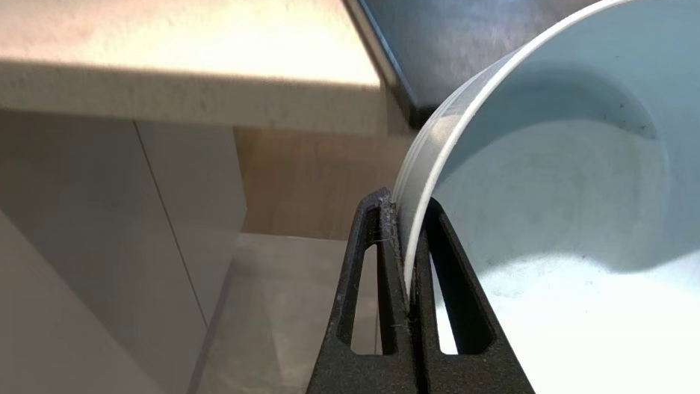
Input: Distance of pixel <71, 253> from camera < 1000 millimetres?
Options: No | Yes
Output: Yes
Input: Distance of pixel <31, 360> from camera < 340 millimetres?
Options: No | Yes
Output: No
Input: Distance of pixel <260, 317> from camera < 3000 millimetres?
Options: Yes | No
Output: Yes
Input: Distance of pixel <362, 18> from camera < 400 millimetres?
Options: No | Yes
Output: Yes
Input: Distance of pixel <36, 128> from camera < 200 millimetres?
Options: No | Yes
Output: No
